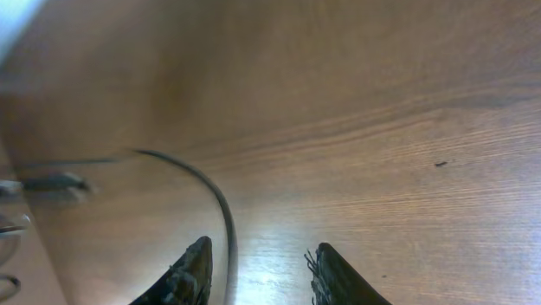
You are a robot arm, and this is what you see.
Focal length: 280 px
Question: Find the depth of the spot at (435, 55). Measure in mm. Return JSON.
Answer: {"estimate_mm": 233}

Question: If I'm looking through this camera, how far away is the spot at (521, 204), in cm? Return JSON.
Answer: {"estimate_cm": 23.1}

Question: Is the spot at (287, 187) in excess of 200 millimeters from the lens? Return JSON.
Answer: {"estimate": true}

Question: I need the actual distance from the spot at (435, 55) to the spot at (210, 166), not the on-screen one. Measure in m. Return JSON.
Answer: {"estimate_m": 0.294}

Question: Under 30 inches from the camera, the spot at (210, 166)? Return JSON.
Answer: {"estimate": true}

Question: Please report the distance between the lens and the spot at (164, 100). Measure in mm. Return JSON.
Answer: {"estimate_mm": 407}

